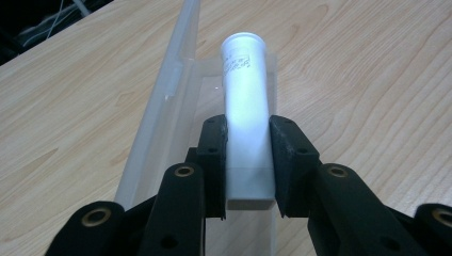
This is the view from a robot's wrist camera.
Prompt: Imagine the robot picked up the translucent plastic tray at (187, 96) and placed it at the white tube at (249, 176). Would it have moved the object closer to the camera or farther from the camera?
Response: Closer.

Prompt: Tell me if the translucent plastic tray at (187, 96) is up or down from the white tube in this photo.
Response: Up.

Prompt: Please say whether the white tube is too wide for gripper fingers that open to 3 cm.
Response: No.

